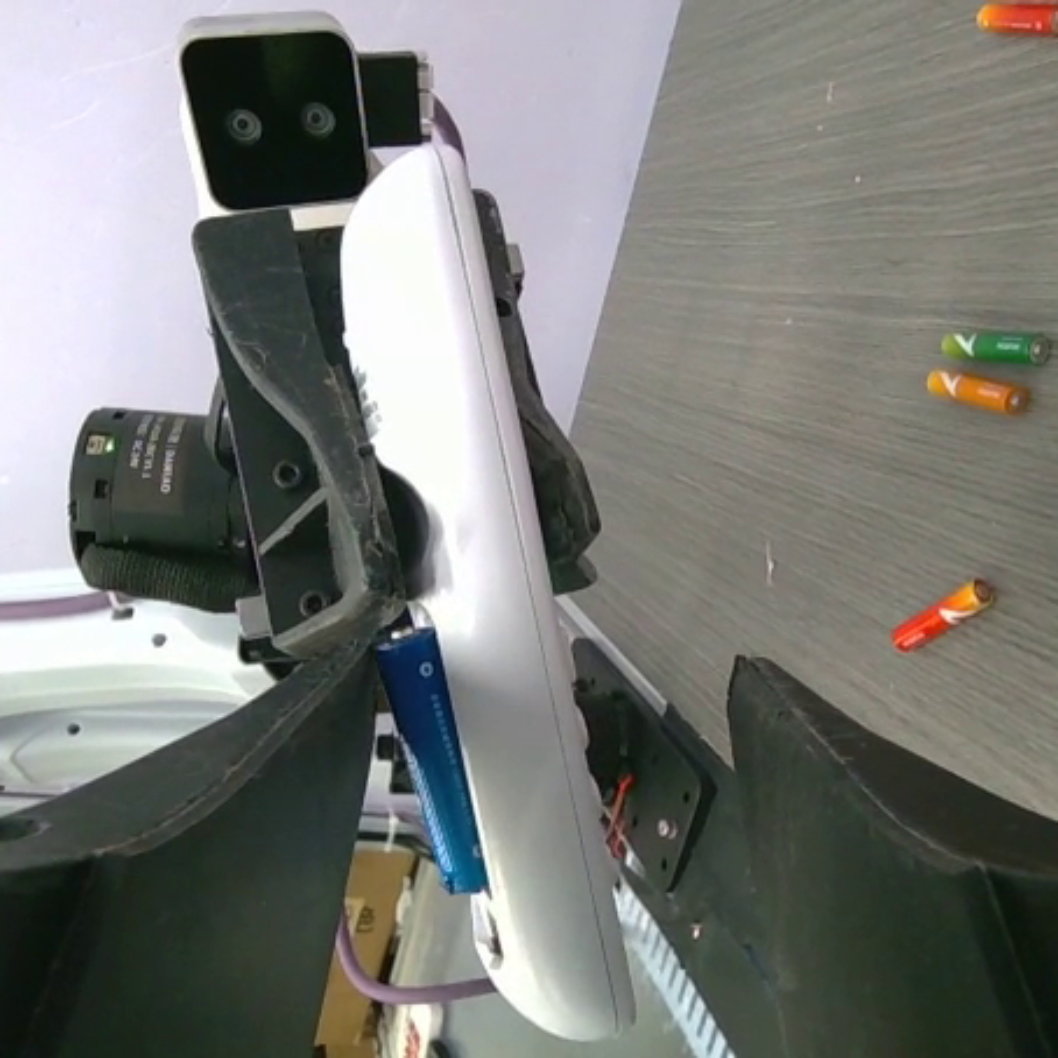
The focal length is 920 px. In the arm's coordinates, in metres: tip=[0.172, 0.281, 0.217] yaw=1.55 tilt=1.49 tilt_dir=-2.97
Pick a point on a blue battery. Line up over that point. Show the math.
Blue battery: at (411, 665)
Where the gripper would land: (550, 668)
Gap right in the image: about -0.002 m
Gap up in the image: about -0.003 m
Image right, in the arm's axes = (cos(yaw), sin(yaw)) = (cos(1.55), sin(1.55)) = (0.021, 1.000)
Image up, in the arm's axes = (-sin(yaw), cos(yaw)) = (-1.000, 0.021)
Move = gap right * image right + gap up * image up = -0.002 * (0.021, 1.000) + (-0.003) * (-1.000, 0.021) = (0.003, -0.002) m
Goal = tip + move = (0.172, 0.281) + (0.003, -0.002) = (0.175, 0.279) m
Length of the move = sqrt(0.003^2 + (-0.002)^2) = 0.004 m
Lined up before the move (within 0.02 m)? 0.004 < 0.02, so yes
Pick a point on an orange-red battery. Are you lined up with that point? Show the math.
Orange-red battery: at (970, 600)
Where the gripper would land: (550, 668)
Gap right in the image: about -0.078 m (measured in the arm's xy plane; from this camera angle, the point appears right of the landing spot)
Gap up in the image: about 0.082 m
Image right, in the arm's axes = (cos(yaw), sin(yaw)) = (cos(1.55), sin(1.55)) = (0.021, 1.000)
Image up, in the arm's axes = (-sin(yaw), cos(yaw)) = (-1.000, 0.021)
Move = gap right * image right + gap up * image up = -0.078 * (0.021, 1.000) + 0.082 * (-1.000, 0.021) = (-0.084, -0.076) m
Goal = tip + move = (0.172, 0.281) + (-0.084, -0.076) = (0.088, 0.205) m
Length of the move = sqrt((-0.084)^2 + (-0.076)^2) = 0.113 m
Lined up (within 0.02 m)? 0.113 >= 0.02, so no
